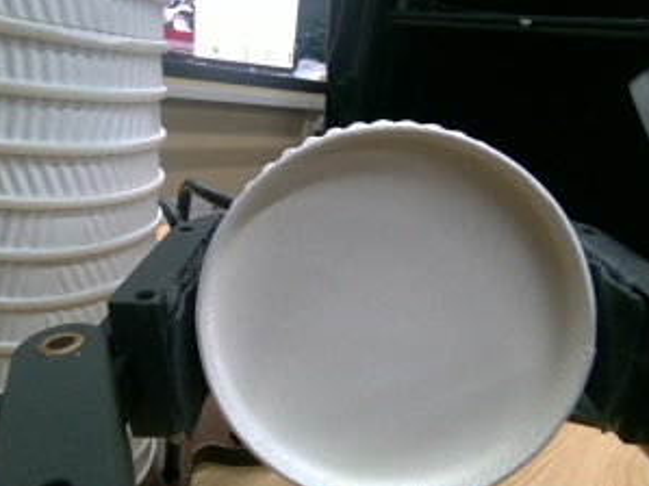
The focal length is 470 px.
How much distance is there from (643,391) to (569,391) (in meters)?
0.011

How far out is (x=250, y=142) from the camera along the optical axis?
5.949ft

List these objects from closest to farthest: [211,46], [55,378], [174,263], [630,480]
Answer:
[55,378] < [174,263] < [630,480] < [211,46]

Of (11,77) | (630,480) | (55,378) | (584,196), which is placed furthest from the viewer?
(584,196)

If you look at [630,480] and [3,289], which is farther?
[630,480]

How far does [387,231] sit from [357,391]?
31 mm

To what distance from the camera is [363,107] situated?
1572mm

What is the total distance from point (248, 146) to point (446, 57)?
80.4 cm

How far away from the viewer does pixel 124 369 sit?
73mm

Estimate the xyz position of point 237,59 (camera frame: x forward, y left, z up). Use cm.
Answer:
(202.3, 37.2, 78.8)

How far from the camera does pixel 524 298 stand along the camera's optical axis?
84mm

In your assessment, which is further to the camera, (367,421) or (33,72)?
(33,72)

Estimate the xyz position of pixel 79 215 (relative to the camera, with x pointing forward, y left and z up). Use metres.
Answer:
(0.142, 0.073, 0.008)

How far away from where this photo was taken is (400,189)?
3.39 inches

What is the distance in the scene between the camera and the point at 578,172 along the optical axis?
1113mm

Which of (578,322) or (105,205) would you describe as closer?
(578,322)

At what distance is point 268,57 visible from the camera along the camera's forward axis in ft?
6.885

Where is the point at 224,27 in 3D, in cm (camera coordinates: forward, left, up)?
(194.6, 41.2, 89.4)

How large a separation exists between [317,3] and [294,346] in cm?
233.4

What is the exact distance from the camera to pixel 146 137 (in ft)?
0.512

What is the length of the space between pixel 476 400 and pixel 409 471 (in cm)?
1.8

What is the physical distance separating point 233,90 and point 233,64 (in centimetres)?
42.6

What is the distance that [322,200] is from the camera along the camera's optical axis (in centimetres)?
8.7
